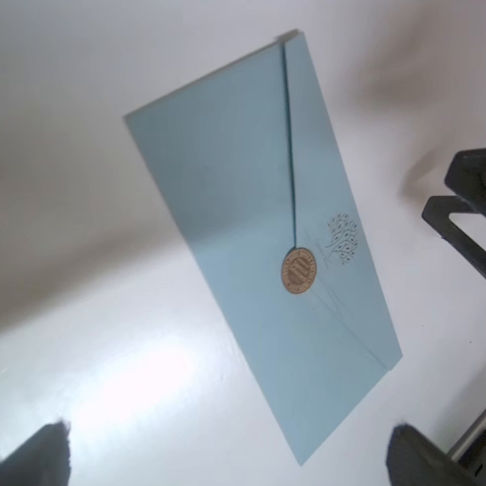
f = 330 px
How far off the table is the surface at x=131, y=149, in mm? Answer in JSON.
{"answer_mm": 0}

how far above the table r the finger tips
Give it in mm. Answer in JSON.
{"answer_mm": 75}

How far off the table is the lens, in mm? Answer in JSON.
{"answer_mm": 152}

